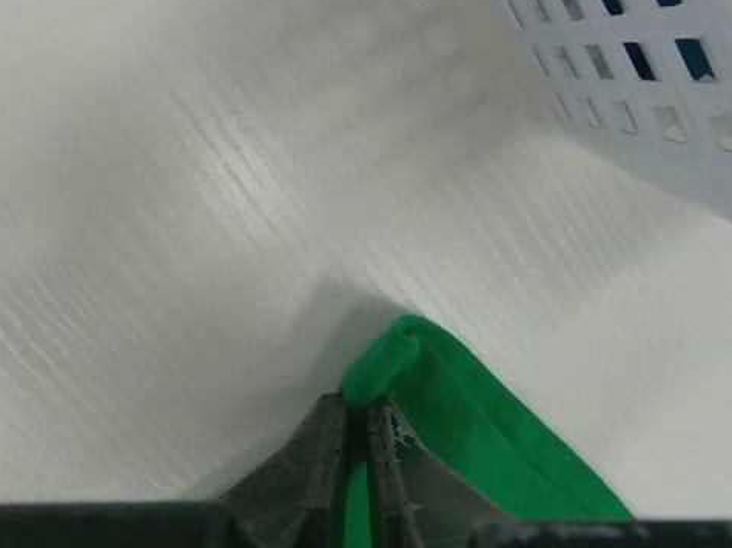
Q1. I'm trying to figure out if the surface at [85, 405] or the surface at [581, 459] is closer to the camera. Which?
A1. The surface at [85, 405].

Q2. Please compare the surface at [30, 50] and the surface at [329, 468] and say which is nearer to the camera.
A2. The surface at [329, 468].

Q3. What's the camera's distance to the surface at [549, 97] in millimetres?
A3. 148 mm.

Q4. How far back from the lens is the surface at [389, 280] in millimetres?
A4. 154 mm.

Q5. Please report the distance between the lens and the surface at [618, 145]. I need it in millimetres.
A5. 125 mm.

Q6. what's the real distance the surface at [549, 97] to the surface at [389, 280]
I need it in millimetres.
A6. 54 mm.

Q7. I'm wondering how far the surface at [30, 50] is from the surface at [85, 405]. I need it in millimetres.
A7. 69 mm.

